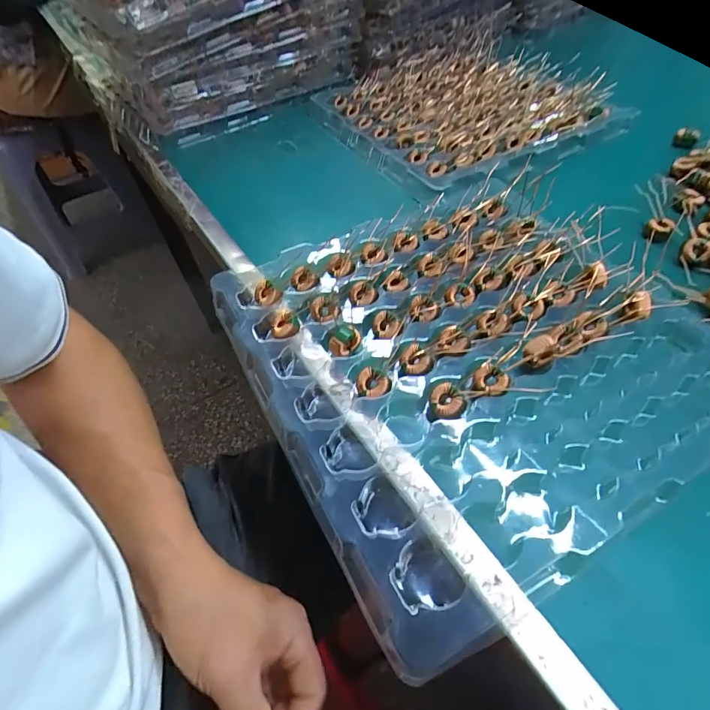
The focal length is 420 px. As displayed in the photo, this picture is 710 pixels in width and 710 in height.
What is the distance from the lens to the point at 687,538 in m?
0.218

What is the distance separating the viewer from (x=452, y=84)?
585 millimetres

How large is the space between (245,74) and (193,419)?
868 mm

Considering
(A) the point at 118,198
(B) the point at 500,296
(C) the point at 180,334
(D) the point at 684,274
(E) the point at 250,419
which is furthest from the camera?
(A) the point at 118,198

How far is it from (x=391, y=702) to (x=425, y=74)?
99.6 cm

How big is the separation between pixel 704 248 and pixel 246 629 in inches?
17.26

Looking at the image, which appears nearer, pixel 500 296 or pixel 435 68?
pixel 500 296

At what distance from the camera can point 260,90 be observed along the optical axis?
568 millimetres

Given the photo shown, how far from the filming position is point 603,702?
178 millimetres

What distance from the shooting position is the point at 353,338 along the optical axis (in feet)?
0.952

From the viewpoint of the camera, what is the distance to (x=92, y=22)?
1.652 feet

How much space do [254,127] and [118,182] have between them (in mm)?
1058

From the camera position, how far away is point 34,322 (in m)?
0.264

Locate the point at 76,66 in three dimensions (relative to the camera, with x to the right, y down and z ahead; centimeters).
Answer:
(-48.4, -50.2, 73.2)

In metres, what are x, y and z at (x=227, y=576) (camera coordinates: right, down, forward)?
(-0.083, 0.144, 0.274)

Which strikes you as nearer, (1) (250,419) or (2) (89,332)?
(2) (89,332)

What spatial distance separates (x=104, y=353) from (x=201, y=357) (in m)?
0.935

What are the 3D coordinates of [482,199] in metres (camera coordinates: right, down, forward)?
(0.118, -0.143, 0.387)

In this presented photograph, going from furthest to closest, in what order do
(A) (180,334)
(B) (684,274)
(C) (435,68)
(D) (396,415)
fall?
(A) (180,334), (C) (435,68), (B) (684,274), (D) (396,415)

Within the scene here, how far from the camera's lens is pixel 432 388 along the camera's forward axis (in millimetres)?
266

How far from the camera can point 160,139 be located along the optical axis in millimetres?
514

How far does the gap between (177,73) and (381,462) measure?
514 millimetres

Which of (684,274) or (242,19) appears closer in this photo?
(684,274)
